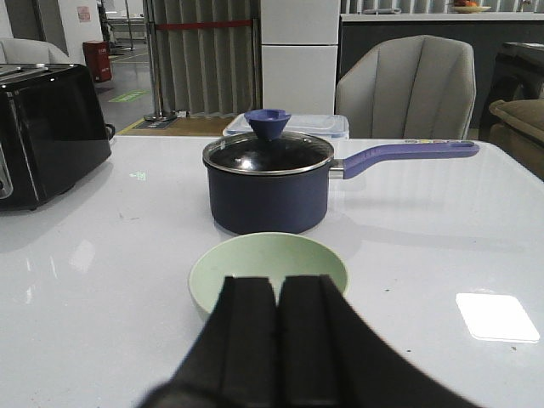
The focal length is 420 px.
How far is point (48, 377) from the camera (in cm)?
33.2
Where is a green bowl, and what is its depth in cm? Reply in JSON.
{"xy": [268, 264], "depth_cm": 42.7}
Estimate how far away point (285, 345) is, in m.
0.09
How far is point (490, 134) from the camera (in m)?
1.69
